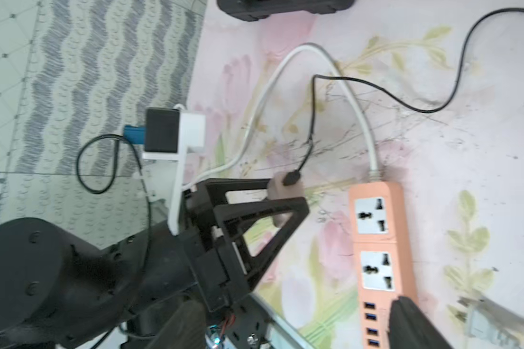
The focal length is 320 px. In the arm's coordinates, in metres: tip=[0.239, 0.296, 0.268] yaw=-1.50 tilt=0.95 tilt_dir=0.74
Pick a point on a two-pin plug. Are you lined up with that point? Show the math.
Two-pin plug: pixel (483, 323)
Going straight down, the gripper lands at: (484, 248)
Offset right in the picture: about -0.004 m
Offset up in the picture: about -0.055 m
Picture right, in the arm's axes = (cos(yaw), sin(yaw)) = (cos(-1.50), sin(-1.50)) = (0.071, -0.997)
Picture up, in the arm's axes = (-sin(yaw), cos(yaw)) = (0.997, 0.071)
Move = offset right * picture right + offset up * picture up = -0.004 * (0.071, -0.997) + (-0.055) * (0.997, 0.071) = (-0.055, 0.000) m
Target = tip + move = (0.239, 0.296) + (-0.055, 0.000) = (0.184, 0.296) m
Length of the move = sqrt((-0.055)^2 + 0.000^2) = 0.055 m
Lined up (within 0.02 m)? 0.055 >= 0.02, so no
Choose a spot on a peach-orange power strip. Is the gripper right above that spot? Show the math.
Peach-orange power strip: pixel (381, 245)
Going straight down, the gripper lands at: (484, 248)
Offset right in the picture: about -0.084 m
Offset up in the picture: about 0.000 m
Picture right, in the arm's axes = (cos(yaw), sin(yaw)) = (cos(-1.50), sin(-1.50)) = (0.071, -0.997)
Picture up, in the arm's axes = (-sin(yaw), cos(yaw)) = (0.997, 0.071)
Move = offset right * picture right + offset up * picture up = -0.084 * (0.071, -0.997) + 0.000 * (0.997, 0.071) = (-0.006, 0.084) m
Target = tip + move = (0.239, 0.296) + (-0.006, 0.084) = (0.233, 0.380) m
Length of the move = sqrt((-0.006)^2 + 0.084^2) = 0.084 m
Lined up (within 0.02 m)? 0.084 >= 0.02, so no
